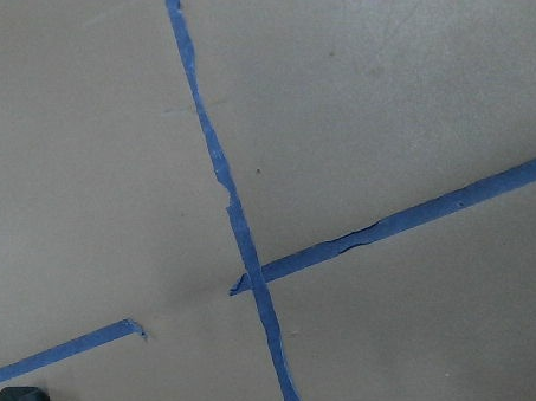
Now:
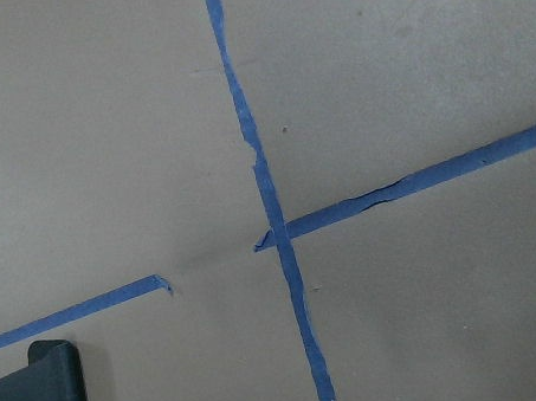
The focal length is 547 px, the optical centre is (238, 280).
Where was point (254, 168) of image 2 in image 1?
[228, 209]
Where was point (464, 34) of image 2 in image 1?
[437, 76]
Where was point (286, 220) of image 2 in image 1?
[262, 263]
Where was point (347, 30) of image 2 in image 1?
[319, 70]
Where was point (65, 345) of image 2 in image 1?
[36, 393]
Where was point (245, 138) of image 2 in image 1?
[218, 179]
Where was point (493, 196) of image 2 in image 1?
[471, 240]
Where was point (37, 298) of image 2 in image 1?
[7, 343]
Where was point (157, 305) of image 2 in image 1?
[131, 351]
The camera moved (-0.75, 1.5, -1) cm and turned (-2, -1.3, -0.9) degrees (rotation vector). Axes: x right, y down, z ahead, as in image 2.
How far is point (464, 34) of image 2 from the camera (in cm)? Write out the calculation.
In image 1: (437, 76)
Lens distortion: small
Corrected for the turn = (437, 76) rotated by (2, 1.3, 0.9) degrees = (457, 55)
Parallax in y = 55 - 34 = 21 px
Pixels from centre = 55 - 280 = -225 px
Depth = (focal length * move down - pixels from centre * move ahead) / parallax = (547 * 1.5 - (-225) * (-1)) / 21 = (820.5 - 225) / 21 = 595.5 / 21 = 28.4 cm
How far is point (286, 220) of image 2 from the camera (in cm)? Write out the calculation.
In image 1: (262, 263)
Lens distortion: small
Corrected for the turn = (262, 263) rotated by (2, 1.3, 0.9) degrees = (275, 244)
Parallax in y = 244 - 220 = 24 px
Pixels from centre = 244 - 280 = -36 px
Depth = (focal length * move down - pixels from centre * move ahead) / parallax = (547 * 1.5 - (-36) * (-1)) / 24 = (820.5 - 36) / 24 = 784.5 / 24 = 32.7 cm
